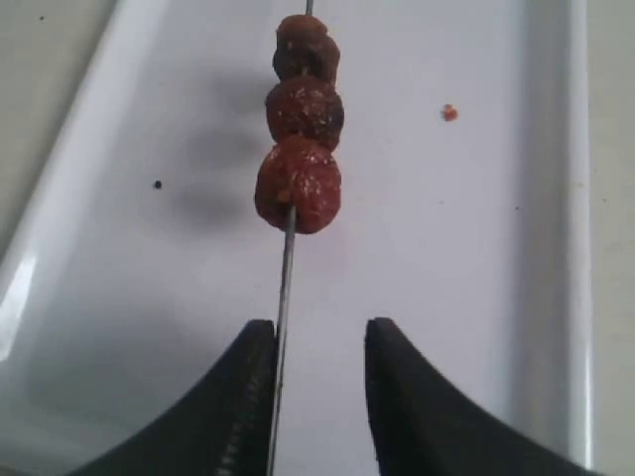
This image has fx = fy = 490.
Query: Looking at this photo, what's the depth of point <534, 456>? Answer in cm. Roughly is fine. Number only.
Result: 6
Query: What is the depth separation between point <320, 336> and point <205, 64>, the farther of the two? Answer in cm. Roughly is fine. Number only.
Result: 5
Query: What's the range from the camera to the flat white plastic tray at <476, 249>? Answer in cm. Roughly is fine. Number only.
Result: 16
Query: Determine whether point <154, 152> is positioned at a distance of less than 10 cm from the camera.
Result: no
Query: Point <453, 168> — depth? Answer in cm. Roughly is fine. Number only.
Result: 18
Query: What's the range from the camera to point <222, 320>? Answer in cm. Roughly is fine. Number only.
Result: 17
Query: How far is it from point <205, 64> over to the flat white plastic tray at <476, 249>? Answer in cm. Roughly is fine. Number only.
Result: 14
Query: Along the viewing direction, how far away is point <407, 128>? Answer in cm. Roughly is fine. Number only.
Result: 19
